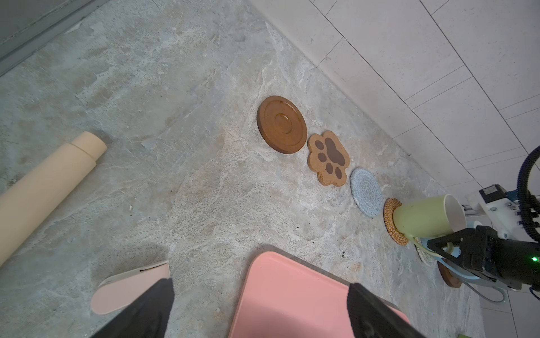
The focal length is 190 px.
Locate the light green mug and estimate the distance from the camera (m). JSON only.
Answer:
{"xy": [421, 216], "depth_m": 0.405}

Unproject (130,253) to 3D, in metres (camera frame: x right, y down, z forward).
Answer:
(-0.145, 0.079, 0.207)

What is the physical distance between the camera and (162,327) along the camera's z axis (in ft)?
0.270

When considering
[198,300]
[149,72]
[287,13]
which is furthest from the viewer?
[287,13]

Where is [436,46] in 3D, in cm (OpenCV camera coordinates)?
(37.4, -26.3, 40.7)

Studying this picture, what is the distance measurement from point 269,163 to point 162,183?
0.168 meters

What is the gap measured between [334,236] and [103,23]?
0.479 meters

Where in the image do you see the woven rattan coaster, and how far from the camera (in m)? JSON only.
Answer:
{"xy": [390, 225], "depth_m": 0.450}

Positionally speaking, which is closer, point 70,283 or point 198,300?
point 70,283

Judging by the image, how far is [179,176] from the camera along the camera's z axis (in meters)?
0.253

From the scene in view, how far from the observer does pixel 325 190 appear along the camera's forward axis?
0.380m

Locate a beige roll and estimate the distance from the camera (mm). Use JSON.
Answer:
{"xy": [44, 187], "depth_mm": 170}

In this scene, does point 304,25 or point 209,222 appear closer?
point 209,222

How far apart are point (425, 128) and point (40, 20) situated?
2.696ft

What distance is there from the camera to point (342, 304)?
0.317m

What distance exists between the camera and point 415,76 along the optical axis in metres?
0.465

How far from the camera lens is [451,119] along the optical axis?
518mm

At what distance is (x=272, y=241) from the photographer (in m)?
0.293

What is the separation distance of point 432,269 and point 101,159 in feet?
2.412

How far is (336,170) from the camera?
0.404 metres
